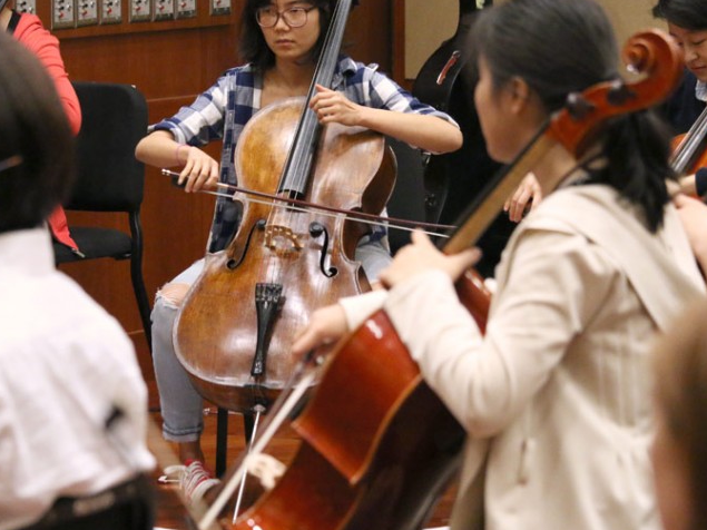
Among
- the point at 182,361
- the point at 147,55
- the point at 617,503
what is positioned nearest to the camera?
the point at 617,503

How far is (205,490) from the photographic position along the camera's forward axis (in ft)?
19.1

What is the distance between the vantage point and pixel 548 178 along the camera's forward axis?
339 cm

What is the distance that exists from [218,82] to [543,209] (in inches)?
131

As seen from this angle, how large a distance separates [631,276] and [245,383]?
8.10 ft

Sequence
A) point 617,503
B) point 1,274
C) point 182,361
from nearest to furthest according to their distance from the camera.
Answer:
1. point 1,274
2. point 617,503
3. point 182,361

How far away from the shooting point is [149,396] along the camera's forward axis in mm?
8420

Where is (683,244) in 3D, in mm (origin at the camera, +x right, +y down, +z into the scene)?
(370, -23, 3341)

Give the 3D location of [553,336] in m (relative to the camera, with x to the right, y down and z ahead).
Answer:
(0.20, 0.07, 3.02)

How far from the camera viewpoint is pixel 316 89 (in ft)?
19.4

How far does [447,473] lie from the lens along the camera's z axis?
3.56 metres

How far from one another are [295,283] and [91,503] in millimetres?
3227

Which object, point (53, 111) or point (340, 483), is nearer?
point (53, 111)

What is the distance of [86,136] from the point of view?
716cm

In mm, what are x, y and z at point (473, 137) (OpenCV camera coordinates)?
(335, -355, 8283)

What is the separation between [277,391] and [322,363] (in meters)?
1.95

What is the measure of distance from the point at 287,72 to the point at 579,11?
9.80 ft

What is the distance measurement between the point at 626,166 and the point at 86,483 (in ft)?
3.31

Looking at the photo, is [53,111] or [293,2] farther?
[293,2]

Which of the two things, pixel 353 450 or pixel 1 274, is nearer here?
pixel 1 274

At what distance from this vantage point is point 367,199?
5.90 meters

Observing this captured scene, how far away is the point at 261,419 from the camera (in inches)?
237

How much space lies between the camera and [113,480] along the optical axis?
98.5 inches
